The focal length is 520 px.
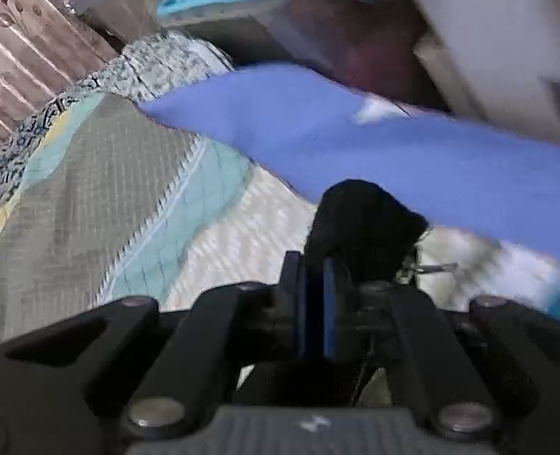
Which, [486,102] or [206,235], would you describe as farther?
[206,235]

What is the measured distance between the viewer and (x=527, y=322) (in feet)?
0.266

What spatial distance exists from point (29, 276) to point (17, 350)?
59.5 cm

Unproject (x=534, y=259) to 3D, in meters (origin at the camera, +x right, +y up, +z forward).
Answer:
(0.135, -0.021, 0.258)

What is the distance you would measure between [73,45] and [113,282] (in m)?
0.920

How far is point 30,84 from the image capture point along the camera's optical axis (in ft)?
3.904

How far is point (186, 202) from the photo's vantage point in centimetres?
52.1

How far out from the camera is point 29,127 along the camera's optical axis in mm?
843

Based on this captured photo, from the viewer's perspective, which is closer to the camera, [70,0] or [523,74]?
[523,74]

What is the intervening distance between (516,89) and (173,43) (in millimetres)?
468

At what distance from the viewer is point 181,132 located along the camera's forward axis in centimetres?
56.0

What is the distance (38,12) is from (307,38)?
97.9cm

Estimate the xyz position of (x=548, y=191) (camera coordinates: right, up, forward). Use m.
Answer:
(0.156, 0.017, 0.277)

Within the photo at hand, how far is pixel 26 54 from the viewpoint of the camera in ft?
3.799

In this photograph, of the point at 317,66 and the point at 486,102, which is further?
the point at 317,66

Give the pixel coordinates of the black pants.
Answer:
(366, 221)

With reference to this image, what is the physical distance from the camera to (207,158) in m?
0.530

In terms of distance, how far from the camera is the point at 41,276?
591 millimetres
